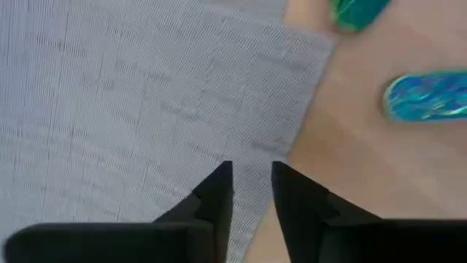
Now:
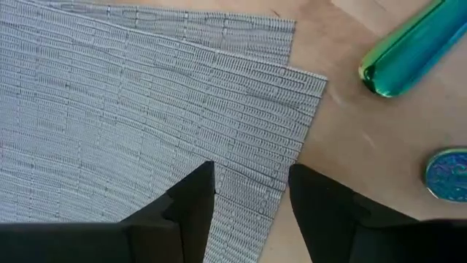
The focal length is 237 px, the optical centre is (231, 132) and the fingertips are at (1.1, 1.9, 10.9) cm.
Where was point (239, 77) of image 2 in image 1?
[247, 41]
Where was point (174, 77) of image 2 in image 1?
[179, 39]
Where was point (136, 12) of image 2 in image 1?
out of view
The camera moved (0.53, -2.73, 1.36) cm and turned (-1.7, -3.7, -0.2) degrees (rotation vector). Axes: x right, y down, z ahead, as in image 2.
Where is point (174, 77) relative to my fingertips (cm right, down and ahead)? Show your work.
In image 1: (179, 39)
Lens distortion: small
With the camera's turn undone = (179, 39) rotated by (1.7, 3.7, 0.2) degrees = (195, 32)
Parallax in y = 32 − 77 = -45 px
Pixels from centre = 32 − 132 = -100 px
Depth = (focal length × move down − pixels from centre × move ahead) / parallax = (237 × (-2.73) − (-100) × 1.36) / (-45) = (-647.01 − (-136)) / (-45) = -511.01 / (-45) = 11.4 cm
Right of the camera = (x − centre x) × depth / focal length = (174 − 231) × 11.4 / 237 = -2.7 cm
Down from the camera = (y − centre y) × depth / focal length = (77 − 132) × 11.4 / 237 = -2.6 cm
Offset = (right, down, depth) − fingertips = (-2.7, -2.6, 11.4) − (1.1, 1.9, 10.9) = (-3.8, -4.5, 0.5) cm
Between the fingers? no
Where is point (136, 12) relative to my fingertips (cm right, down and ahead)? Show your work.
In image 1: out of view, so can't triangulate
Estimated depth ≈ 11.7 cm
Right of the camera = (x − centre x) × depth / focal length = (136 − 231) × 11.7 / 237 = -4.7 cm
Down from the camera = (y − centre y) × depth / focal length = (12 − 132) × 11.7 / 237 = -5.9 cm
Offset = (right, down, depth) − fingertips = (-4.7, -5.9, 11.7) − (1.1, 1.9, 10.9) = (-5.8, -7.8, 0.8) cm
Between the fingers? no
